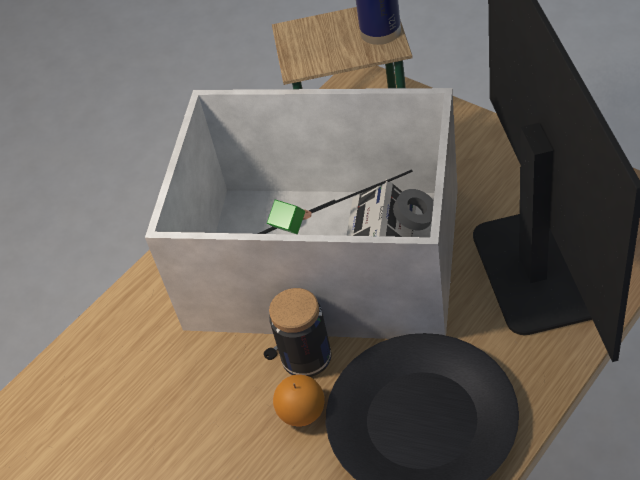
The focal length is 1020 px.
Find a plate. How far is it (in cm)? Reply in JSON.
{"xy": [422, 411], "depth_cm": 141.3}
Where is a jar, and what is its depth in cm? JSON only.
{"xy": [300, 332], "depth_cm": 139.6}
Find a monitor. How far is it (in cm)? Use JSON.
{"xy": [557, 188], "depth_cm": 134.7}
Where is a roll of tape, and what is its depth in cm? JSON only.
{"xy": [408, 215], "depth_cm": 152.8}
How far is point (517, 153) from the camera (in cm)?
152.4
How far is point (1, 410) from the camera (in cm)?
151.6
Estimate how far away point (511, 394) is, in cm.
139.2
